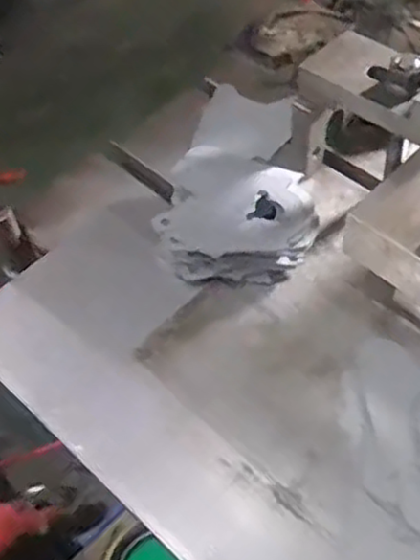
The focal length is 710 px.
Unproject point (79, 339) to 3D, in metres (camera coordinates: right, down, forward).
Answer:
(-0.121, 0.054, 0.677)

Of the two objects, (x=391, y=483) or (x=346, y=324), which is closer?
(x=391, y=483)

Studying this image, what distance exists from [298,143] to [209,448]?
0.34m

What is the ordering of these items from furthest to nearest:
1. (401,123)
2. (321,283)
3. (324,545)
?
(321,283), (401,123), (324,545)

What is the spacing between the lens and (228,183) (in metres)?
0.73

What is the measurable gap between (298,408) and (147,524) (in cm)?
15.5

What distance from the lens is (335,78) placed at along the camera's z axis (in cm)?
66.0

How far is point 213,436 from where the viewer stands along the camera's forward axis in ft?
2.05

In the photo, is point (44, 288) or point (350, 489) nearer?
point (350, 489)

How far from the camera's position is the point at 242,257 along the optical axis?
68.2 cm

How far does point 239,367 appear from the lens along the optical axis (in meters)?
0.65

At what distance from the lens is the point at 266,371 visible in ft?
2.12

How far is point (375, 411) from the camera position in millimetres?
585

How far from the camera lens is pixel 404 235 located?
558 millimetres

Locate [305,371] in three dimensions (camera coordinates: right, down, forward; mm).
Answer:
(86, 80, 639)

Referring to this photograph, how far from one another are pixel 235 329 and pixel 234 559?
20.0 centimetres

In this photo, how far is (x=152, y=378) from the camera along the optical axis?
0.66 m

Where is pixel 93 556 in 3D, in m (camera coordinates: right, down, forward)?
(-0.099, 0.234, 0.634)

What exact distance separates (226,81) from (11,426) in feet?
2.27

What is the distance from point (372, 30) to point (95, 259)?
45.5 cm

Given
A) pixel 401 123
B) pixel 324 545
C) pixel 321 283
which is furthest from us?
pixel 321 283

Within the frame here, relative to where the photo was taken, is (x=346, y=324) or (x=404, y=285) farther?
(x=346, y=324)

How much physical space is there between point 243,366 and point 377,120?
0.26 m
